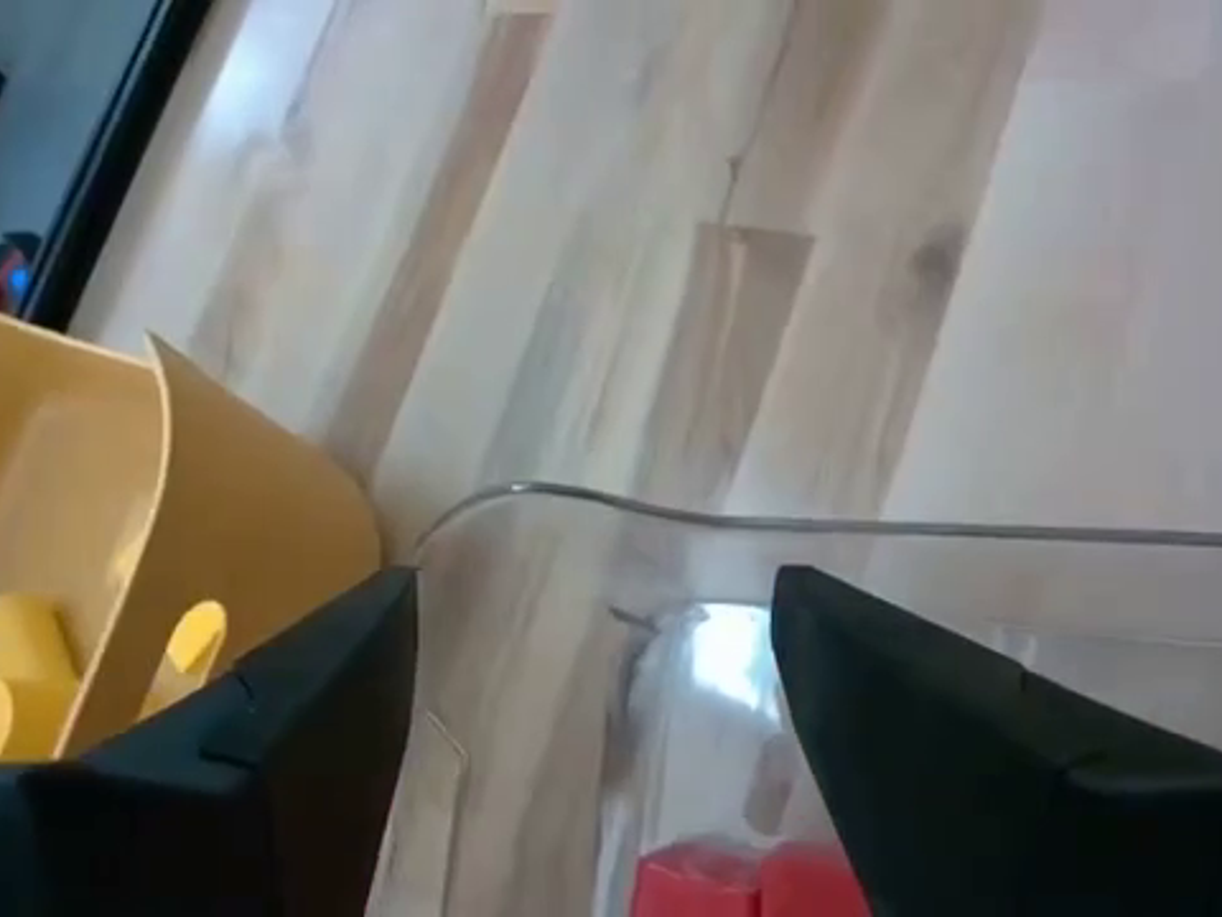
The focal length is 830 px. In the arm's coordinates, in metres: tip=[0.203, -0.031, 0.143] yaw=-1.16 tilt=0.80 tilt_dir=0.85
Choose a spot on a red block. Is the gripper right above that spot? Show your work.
Red block: at (701, 874)
Spot straight below the gripper: (755, 698)
Error right in the picture ≈ -0.017 m
Error up in the picture ≈ -0.046 m
Picture right, in the arm's axes = (cos(yaw), sin(yaw)) = (cos(-1.16), sin(-1.16)) = (0.399, -0.917)
Picture up, in the arm's axes = (-sin(yaw), cos(yaw)) = (0.917, 0.399)
Move = error right × picture right + error up × picture up = -0.017 × (0.399, -0.917) + (-0.046) × (0.917, 0.399) = (-0.049, -0.003) m
Goal = tip + move = (0.203, -0.031) + (-0.049, -0.003) = (0.154, -0.034) m
Length of the move = √((-0.049)² + (-0.003)²) = 0.049 m
Lined up (within 0.02 m)? 0.049 ≥ 0.02, so no
